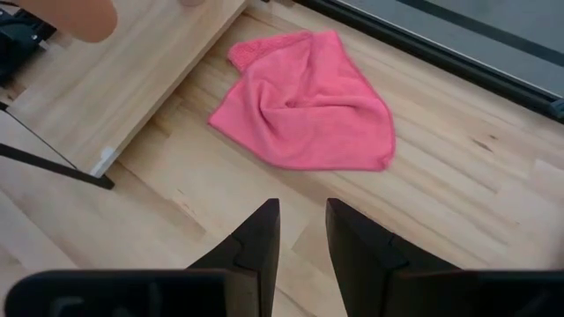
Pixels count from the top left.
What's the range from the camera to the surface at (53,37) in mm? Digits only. 522
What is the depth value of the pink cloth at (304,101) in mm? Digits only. 413
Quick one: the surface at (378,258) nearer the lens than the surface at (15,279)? yes
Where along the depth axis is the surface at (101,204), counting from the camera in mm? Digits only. 409
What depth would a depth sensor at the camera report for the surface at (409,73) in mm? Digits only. 429
